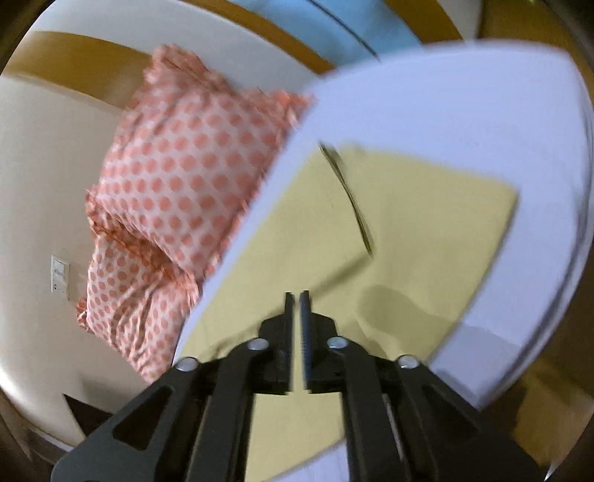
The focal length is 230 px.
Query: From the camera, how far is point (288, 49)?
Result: 447 mm
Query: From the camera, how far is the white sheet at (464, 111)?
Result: 95 mm
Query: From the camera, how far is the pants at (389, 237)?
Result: 119 mm
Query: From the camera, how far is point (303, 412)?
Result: 114 mm
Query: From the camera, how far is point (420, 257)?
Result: 98 mm
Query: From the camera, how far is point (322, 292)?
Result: 147 mm
